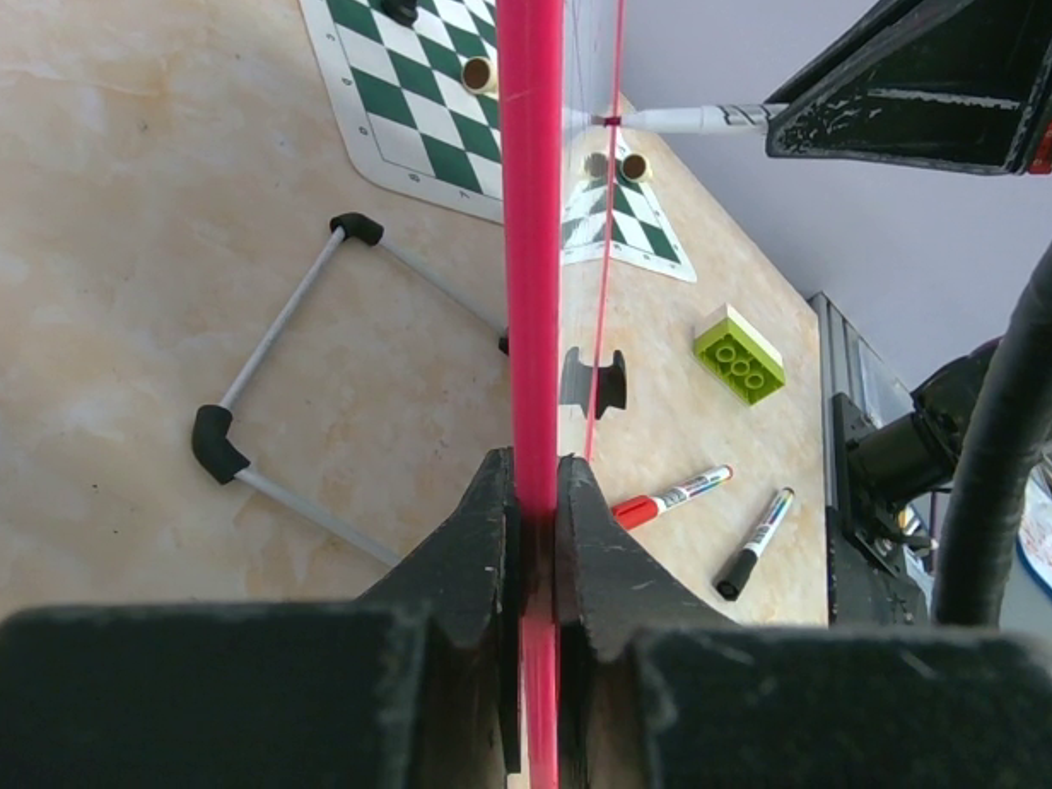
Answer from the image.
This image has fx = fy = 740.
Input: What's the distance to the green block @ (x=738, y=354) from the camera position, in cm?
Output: 53.5 cm from the camera.
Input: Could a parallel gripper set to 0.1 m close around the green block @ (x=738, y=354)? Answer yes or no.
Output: yes
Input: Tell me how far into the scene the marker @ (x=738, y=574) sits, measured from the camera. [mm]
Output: 402 mm, roughly.
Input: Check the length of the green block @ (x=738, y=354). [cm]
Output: It's 7.5 cm long.
